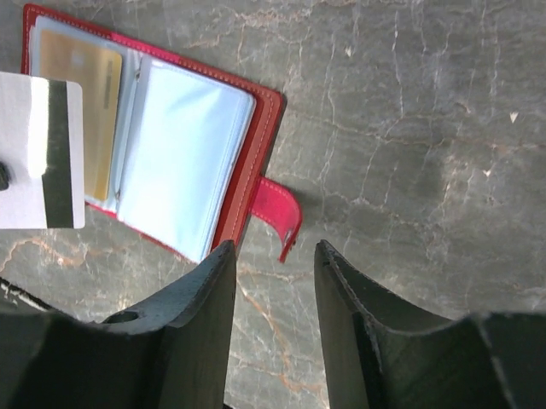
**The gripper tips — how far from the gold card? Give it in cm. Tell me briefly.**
About 15.1 cm from the gold card.

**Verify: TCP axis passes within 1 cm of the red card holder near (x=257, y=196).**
no

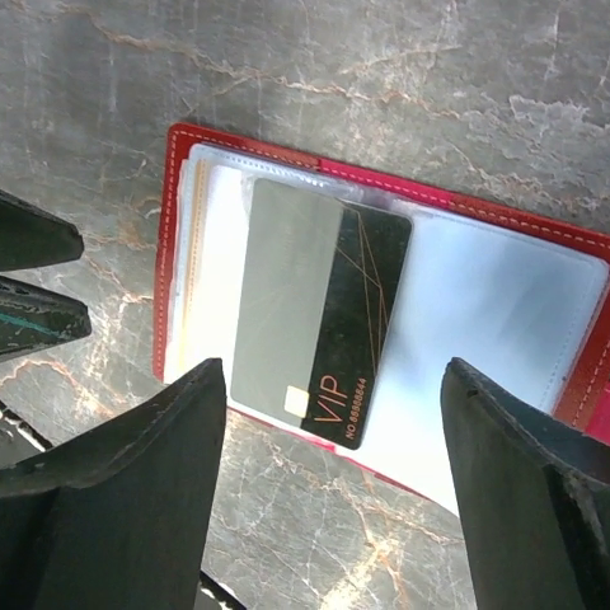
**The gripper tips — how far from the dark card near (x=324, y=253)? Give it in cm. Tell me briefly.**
About 4.4 cm from the dark card.

